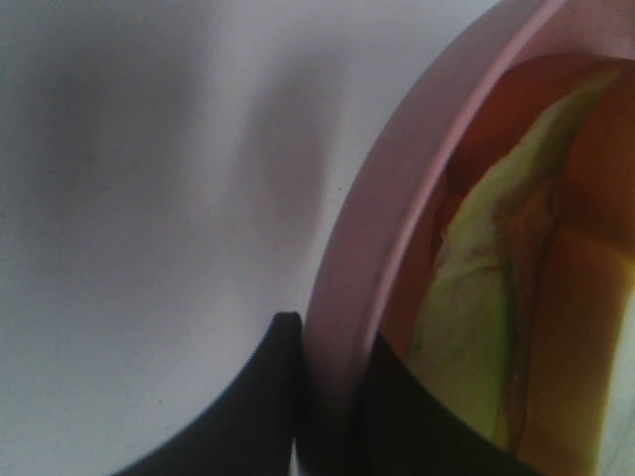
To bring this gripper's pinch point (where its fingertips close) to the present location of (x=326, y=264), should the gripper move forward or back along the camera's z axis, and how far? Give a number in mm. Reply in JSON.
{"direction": "back", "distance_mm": 28}

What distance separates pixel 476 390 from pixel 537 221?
0.149 feet

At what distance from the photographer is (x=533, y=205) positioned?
0.370 feet

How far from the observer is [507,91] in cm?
11.4

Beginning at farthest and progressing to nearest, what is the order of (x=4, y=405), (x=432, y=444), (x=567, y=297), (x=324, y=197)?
(x=324, y=197) > (x=4, y=405) > (x=567, y=297) > (x=432, y=444)

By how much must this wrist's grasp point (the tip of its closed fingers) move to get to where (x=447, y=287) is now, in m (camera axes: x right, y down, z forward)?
(0.031, -0.015, -0.003)

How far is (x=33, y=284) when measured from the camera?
166 millimetres

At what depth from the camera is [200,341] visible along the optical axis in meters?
0.21

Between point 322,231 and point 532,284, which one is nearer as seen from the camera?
point 532,284

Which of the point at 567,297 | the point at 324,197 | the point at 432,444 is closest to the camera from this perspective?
the point at 432,444

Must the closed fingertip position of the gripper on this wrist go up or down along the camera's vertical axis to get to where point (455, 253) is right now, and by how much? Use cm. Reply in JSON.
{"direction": "up", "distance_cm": 2.3}

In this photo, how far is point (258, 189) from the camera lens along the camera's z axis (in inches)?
8.56

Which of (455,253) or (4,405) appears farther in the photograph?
(4,405)

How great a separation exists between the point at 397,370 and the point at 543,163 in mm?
57

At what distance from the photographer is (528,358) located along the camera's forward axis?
0.12 meters

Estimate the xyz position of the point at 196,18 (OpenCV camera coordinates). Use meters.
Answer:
(-0.045, -0.075, 0.186)

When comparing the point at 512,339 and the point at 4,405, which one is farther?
the point at 4,405

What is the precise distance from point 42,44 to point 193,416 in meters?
0.16

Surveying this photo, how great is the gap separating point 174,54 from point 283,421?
0.15 metres

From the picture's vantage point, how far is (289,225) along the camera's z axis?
0.23 meters

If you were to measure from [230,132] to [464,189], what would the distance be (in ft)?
0.39

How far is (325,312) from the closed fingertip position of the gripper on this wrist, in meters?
0.03

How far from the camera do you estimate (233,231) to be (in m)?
0.21

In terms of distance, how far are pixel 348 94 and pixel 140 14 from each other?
0.340ft

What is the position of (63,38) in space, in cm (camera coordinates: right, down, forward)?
(-8.1, -5.7, 15.9)

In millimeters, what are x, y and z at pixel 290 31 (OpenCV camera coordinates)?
(-12, -80, 214)

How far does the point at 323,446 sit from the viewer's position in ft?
0.29
